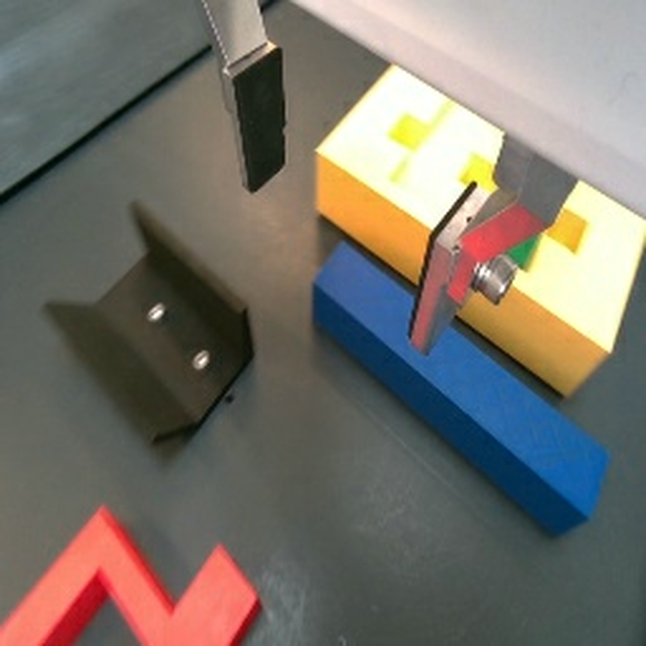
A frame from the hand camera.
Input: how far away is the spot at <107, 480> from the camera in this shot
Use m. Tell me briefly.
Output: The spot at <107, 480> lies at roughly 0.258 meters from the camera.
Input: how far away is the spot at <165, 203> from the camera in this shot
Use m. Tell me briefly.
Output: The spot at <165, 203> lies at roughly 0.363 meters from the camera.
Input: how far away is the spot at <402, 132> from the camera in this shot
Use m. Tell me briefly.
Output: The spot at <402, 132> lies at roughly 0.350 meters from the camera.
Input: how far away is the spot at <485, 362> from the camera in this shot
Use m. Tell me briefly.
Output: The spot at <485, 362> lies at roughly 0.257 meters from the camera.
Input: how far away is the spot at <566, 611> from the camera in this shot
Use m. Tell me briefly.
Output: The spot at <566, 611> lies at roughly 0.231 meters from the camera.
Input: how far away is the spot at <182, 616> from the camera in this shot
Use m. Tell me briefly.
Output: The spot at <182, 616> lies at roughly 0.200 meters from the camera.
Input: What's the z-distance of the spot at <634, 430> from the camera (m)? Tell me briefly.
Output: The spot at <634, 430> is at a depth of 0.278 meters.
